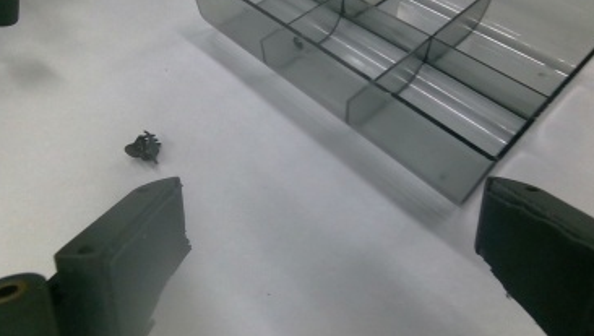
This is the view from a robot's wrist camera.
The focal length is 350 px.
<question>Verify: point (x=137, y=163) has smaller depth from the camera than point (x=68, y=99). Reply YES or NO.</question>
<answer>YES</answer>
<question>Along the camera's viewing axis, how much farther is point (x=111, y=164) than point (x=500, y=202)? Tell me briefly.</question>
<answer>Point (x=111, y=164) sits 89 millimeters further back.</answer>
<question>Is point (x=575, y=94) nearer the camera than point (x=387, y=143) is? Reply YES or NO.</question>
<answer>NO</answer>
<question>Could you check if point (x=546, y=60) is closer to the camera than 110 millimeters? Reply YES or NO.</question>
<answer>NO</answer>
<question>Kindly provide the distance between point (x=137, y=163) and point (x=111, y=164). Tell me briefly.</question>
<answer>About 13 millimeters apart.</answer>
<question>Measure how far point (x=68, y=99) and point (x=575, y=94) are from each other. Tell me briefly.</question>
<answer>roughly 273 millimeters</answer>
